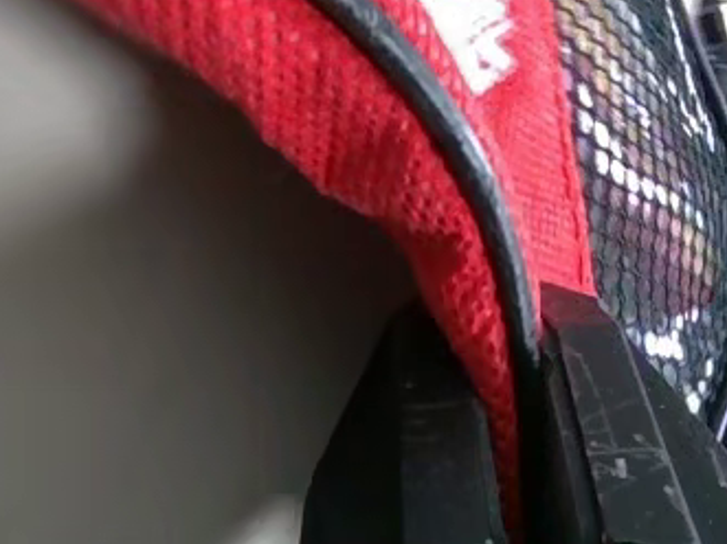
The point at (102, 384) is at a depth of 7.9cm.
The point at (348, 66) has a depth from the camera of 6.1cm.
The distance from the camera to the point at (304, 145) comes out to 6.6cm.
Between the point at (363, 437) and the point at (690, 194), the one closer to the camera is the point at (363, 437).
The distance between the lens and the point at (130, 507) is 8.1cm.
